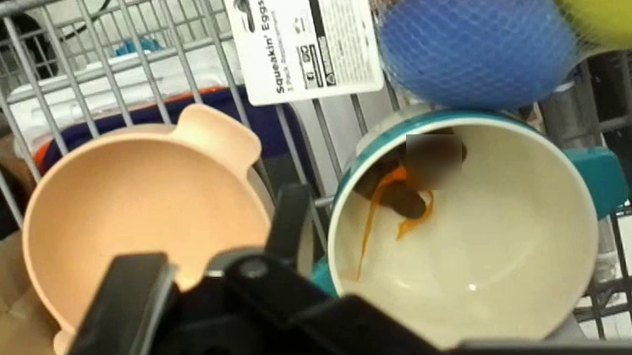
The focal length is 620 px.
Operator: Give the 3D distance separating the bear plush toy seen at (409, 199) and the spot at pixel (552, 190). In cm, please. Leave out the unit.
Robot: 7.2
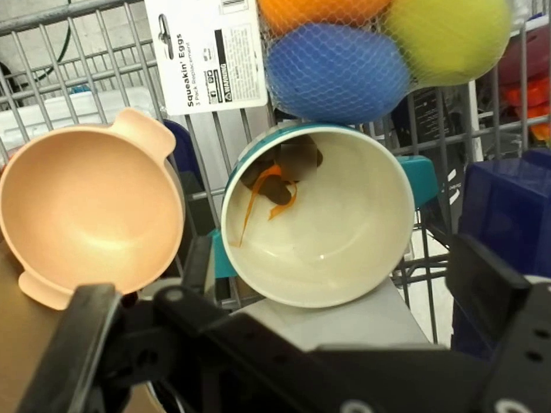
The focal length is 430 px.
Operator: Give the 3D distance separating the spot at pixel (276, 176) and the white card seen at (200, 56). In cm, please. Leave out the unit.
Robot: 9.5
